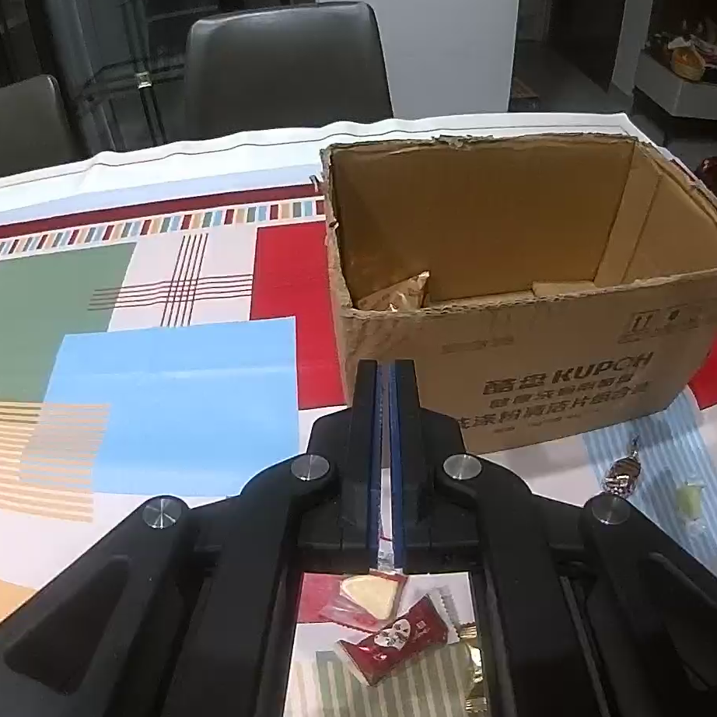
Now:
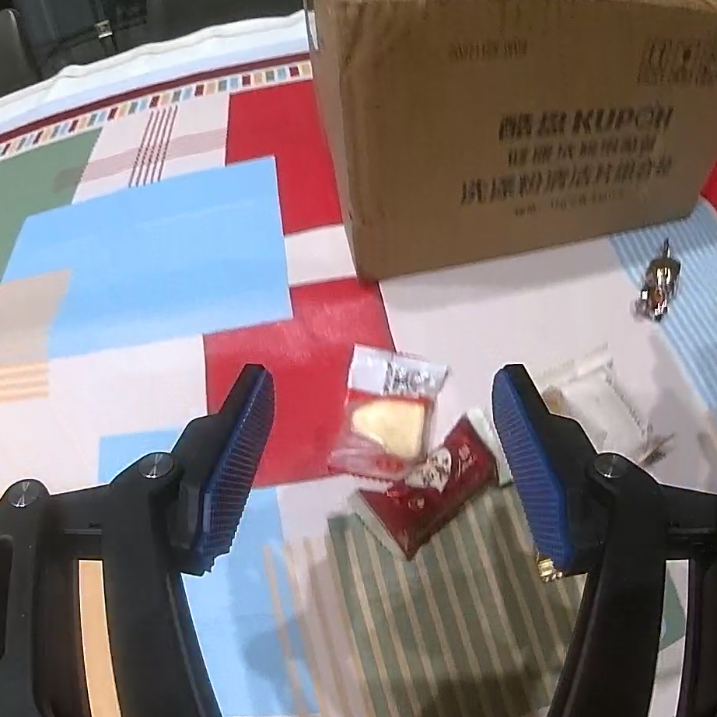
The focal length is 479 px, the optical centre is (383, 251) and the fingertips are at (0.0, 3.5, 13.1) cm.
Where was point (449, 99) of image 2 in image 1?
[440, 377]
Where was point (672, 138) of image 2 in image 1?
[651, 369]
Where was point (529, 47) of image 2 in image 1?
[516, 339]
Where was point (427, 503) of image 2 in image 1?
[388, 657]
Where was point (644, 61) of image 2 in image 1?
[628, 328]
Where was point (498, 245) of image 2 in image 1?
[479, 448]
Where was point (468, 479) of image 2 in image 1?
[422, 642]
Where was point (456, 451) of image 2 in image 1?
[414, 623]
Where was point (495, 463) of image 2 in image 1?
[446, 631]
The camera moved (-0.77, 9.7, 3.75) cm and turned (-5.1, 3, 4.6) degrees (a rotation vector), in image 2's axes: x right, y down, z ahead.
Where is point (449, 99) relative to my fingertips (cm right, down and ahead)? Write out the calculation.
In image 1: (440, 377)
Lens distortion: small
Without the rotation = (440, 377) rotated by (5.1, -3, -4.6) degrees = (422, 328)
Shift in y = 328 - 99 = 229 px
Pixels from centre = 328 - 251 = 77 px
Depth = (focal length × move down - pixels from centre × move ahead) / shift = (479 × 9.7 - 77 × 3.75) / 229 = (4646.3 - 288.75) / 229 = 4357.55 / 229 = 19.0 cm
Right of the camera ≈ 2.7 cm
Down from the camera ≈ -6.3 cm
From the fingertips = (right, down, depth) - fingertips = (2.7, -6.3, 19.0) - (0.0, 3.5, 13.1) = (2.7, -9.8, 5.9) cm
Between the fingers? no
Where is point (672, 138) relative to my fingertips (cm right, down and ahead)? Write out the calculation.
In image 1: (651, 369)
Lens distortion: too large to triangulate
Depth by eye ≈ 22.2 cm
Right of the camera ≈ 15.8 cm
Down from the camera ≈ -6.2 cm
From the fingertips = (right, down, depth) - fingertips = (15.8, -6.2, 22.2) - (0.0, 3.5, 13.1) = (15.8, -9.7, 9.1) cm
Between the fingers? no
